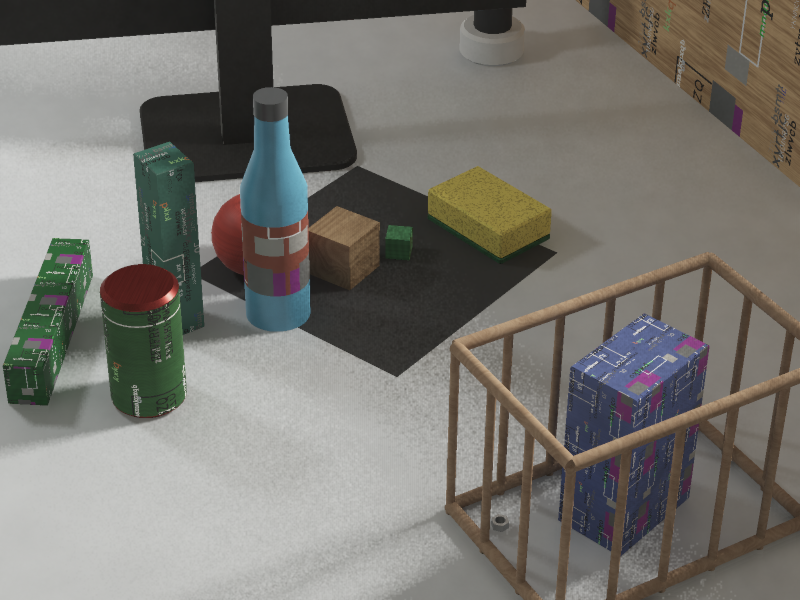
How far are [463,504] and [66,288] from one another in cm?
43.4

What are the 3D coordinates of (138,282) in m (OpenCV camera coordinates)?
(-0.219, -0.015, 1.555)

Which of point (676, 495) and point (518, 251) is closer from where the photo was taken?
point (676, 495)

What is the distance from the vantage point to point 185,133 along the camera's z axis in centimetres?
196.8

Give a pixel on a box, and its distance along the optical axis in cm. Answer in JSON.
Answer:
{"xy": [48, 322], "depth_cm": 164.0}

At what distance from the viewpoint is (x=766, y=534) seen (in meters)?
1.472

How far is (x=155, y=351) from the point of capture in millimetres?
1558

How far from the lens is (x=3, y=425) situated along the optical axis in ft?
5.224

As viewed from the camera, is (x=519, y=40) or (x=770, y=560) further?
(x=519, y=40)

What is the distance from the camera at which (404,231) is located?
5.892ft

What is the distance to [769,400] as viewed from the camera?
162.9 centimetres

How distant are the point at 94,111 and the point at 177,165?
1.499 ft

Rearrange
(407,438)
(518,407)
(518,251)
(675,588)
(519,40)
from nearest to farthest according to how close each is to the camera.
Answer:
(518,407) < (675,588) < (407,438) < (518,251) < (519,40)

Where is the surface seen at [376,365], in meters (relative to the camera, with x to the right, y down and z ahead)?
(-0.021, 0.059, 1.664)

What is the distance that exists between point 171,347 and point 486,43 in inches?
26.98

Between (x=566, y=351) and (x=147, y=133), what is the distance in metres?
0.553

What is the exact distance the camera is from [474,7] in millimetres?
1936

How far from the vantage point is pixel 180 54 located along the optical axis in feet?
6.986
